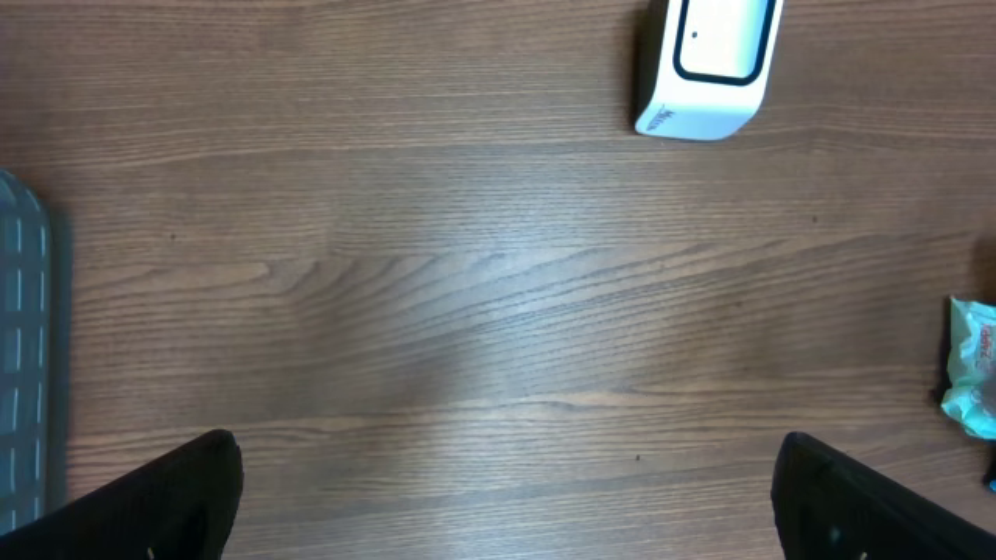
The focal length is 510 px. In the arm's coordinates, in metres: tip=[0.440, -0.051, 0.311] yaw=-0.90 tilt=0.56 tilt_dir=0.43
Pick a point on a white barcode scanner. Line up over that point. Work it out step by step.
White barcode scanner: pixel (707, 41)
Spot straight below the gripper: (441, 354)
Offset right in the image ≈ 0.192 m
Offset up in the image ≈ 0.237 m
Image right, in the arm's axes = (cos(yaw), sin(yaw)) = (cos(-0.90), sin(-0.90)) = (0.622, -0.783)
Image up, in the arm's axes = (-sin(yaw), cos(yaw)) = (0.783, 0.622)
Move = offset right × image right + offset up × image up = 0.192 × (0.622, -0.783) + 0.237 × (0.783, 0.622) = (0.305, -0.003) m
Target = tip + move = (0.440, -0.051) + (0.305, -0.003) = (0.745, -0.054) m
Length of the move = √(0.305² + (-0.003)²) = 0.305 m
Lined up before moving (within 0.02 m)? 0.305 ≥ 0.02, so no
